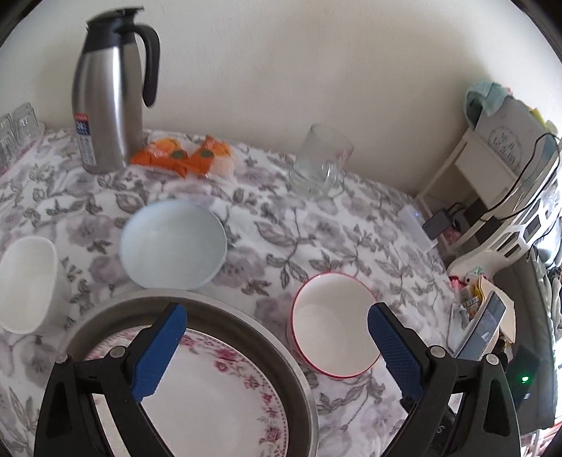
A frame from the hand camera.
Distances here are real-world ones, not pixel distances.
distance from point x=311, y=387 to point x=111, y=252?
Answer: approx. 288 millimetres
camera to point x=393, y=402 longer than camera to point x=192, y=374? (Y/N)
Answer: Y
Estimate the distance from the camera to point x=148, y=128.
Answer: approx. 411 millimetres
